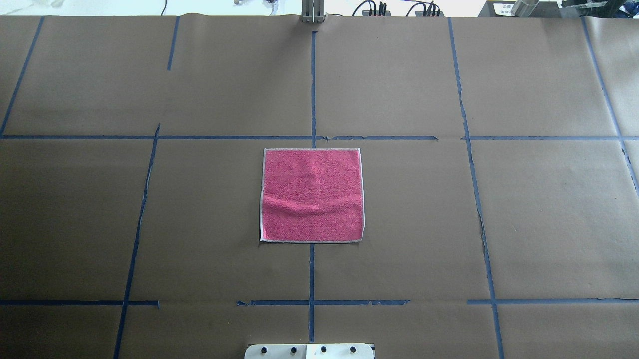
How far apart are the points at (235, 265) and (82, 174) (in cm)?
45.0
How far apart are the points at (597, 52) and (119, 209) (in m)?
1.35
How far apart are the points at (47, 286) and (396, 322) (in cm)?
75.9
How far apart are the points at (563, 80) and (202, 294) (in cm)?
108.9
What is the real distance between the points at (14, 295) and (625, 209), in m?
1.40
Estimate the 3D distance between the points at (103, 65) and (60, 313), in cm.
64.9
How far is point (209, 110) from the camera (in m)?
0.93
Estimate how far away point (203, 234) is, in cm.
80.5
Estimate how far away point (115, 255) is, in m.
0.79
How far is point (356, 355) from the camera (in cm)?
70.7
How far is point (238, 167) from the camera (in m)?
0.87
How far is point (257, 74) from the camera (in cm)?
96.8
